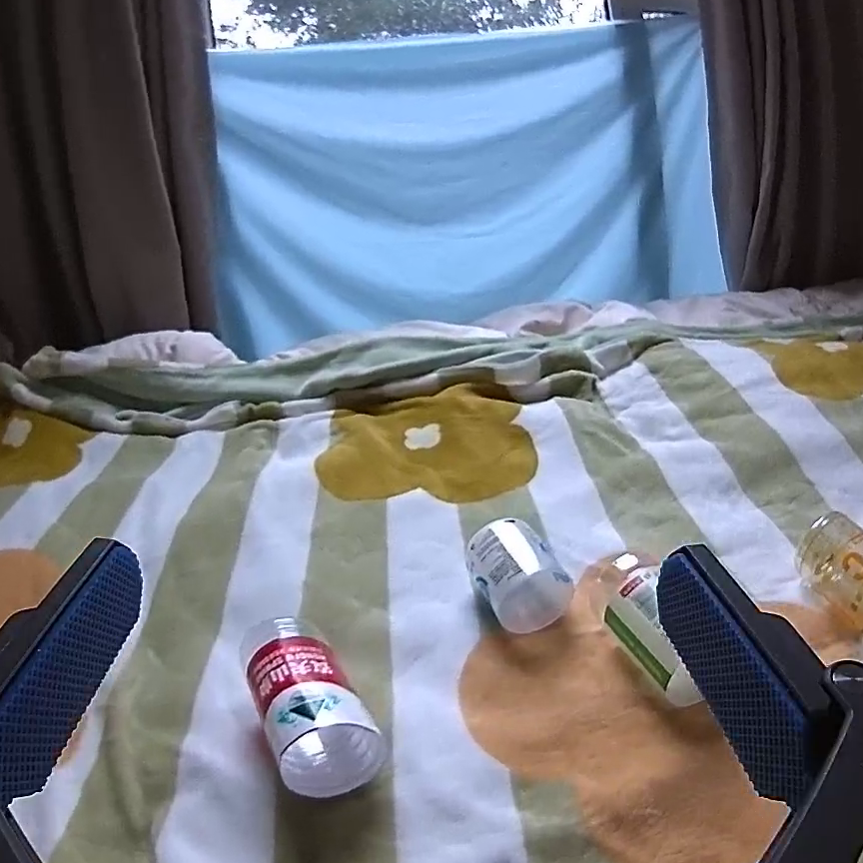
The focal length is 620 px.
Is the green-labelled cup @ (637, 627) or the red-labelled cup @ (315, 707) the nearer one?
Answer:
the red-labelled cup
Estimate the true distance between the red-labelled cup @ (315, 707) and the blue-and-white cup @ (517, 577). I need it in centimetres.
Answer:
roughly 17.3 centimeters
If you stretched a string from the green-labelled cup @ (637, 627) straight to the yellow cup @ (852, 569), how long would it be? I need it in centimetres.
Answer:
roughly 16.9 centimeters
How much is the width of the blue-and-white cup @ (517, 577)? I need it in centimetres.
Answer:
roughly 5.8 centimeters
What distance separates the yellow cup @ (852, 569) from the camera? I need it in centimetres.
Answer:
roughly 33.3 centimeters
